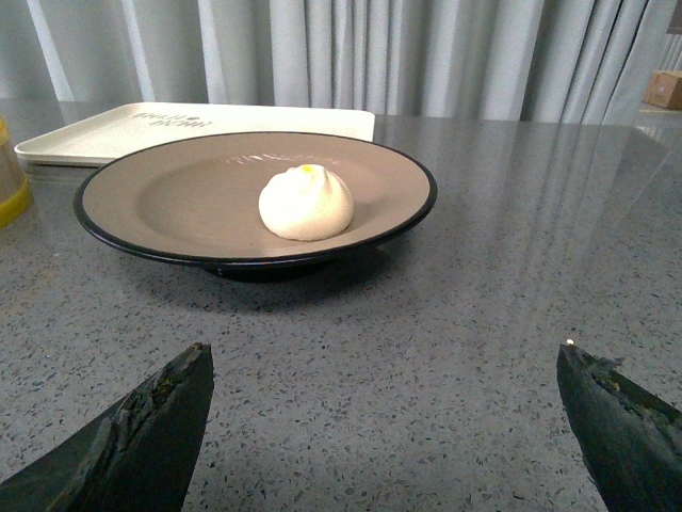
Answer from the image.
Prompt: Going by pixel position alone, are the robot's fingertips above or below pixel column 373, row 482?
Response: above

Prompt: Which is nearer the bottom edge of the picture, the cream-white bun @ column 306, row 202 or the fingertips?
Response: the fingertips

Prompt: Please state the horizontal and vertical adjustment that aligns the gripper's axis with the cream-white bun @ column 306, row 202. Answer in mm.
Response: 29 mm to the left and 24 mm down

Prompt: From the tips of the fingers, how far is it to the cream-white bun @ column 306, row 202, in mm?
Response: 159 mm

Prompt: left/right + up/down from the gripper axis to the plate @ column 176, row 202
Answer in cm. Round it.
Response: 12 cm to the left and 4 cm down

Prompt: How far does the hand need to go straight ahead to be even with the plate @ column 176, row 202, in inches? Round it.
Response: 8 in

